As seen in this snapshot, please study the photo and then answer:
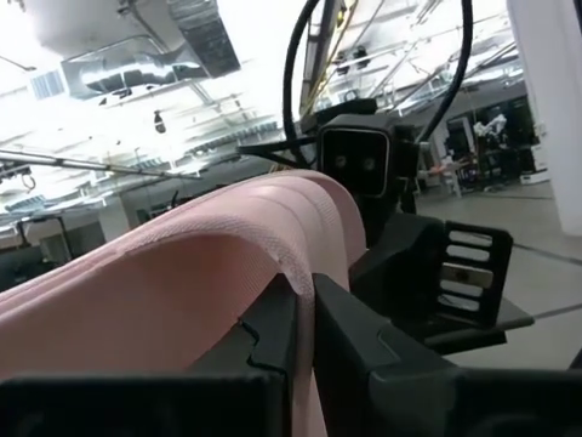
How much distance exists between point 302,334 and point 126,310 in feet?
0.208

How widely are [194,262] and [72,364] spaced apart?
48 millimetres

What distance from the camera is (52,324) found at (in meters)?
0.108

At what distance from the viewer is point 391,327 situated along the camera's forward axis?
0.247ft

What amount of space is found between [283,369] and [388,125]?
20.8cm

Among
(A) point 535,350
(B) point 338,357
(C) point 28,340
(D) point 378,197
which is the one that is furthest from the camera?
(A) point 535,350

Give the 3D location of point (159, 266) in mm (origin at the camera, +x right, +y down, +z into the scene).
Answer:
(-43, 15, 124)

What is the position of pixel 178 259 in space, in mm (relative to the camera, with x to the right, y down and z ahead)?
(-37, 13, 127)

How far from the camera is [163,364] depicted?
0.428 feet

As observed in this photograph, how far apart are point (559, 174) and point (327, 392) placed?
4488 millimetres

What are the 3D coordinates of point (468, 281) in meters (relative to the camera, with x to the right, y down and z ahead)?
(0.093, 0.033, 0.213)

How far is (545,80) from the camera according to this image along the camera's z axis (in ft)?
11.988

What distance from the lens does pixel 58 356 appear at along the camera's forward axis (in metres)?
0.110

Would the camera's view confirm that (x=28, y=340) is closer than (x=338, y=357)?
No

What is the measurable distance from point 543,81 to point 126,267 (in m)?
4.405

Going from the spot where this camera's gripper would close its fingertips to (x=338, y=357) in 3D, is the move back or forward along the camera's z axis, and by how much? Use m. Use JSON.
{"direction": "back", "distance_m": 0.038}

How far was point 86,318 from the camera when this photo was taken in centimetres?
11.4

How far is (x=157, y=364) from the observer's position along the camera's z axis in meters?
0.129

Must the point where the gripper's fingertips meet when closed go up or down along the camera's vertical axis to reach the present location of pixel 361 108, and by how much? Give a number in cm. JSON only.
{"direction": "up", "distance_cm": 10.2}

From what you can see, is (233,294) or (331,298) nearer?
(331,298)

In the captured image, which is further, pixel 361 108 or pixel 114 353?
pixel 361 108

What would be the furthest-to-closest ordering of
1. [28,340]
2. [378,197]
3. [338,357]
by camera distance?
[378,197] → [28,340] → [338,357]

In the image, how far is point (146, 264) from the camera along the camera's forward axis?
0.121m

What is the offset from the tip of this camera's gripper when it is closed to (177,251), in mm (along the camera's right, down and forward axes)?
(-39, -9, 16)

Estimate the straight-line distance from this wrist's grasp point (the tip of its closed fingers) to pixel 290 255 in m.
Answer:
0.021

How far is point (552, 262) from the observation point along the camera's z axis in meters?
3.718

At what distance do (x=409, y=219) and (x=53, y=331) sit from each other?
0.586 ft
